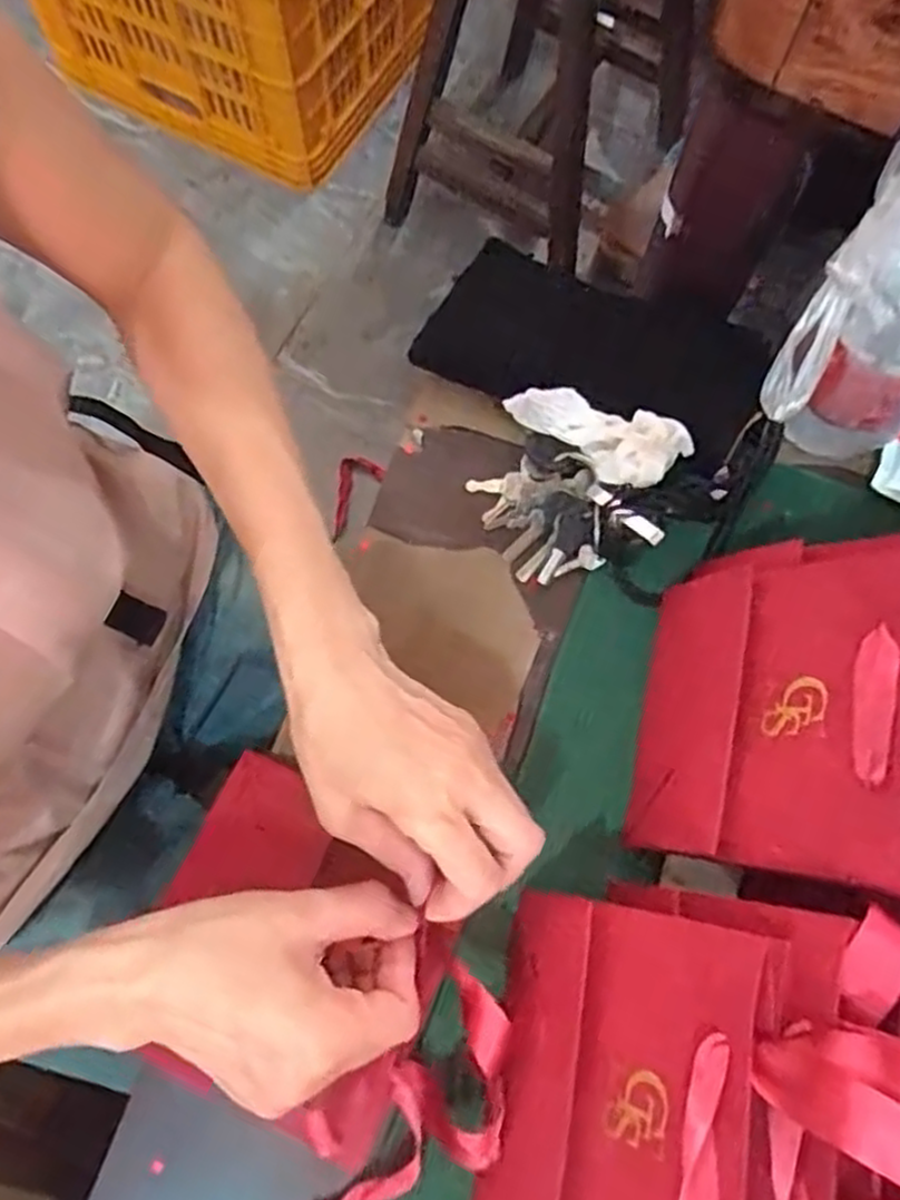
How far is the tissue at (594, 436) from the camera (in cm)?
43.9
